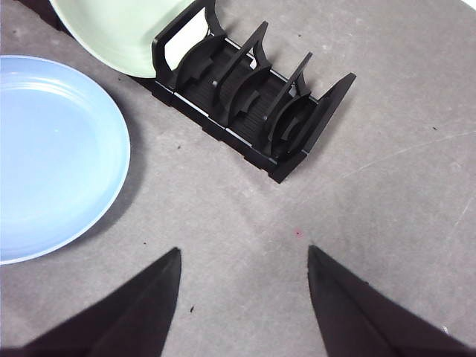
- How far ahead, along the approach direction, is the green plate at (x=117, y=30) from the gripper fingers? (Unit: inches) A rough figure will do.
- 10 inches.
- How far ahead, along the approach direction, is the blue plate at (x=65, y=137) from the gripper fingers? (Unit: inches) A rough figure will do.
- 9 inches.
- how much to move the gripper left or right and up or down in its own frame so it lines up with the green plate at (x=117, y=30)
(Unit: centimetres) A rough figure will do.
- Left by 13 centimetres / up by 9 centimetres.
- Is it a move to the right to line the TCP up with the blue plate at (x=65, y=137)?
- No.
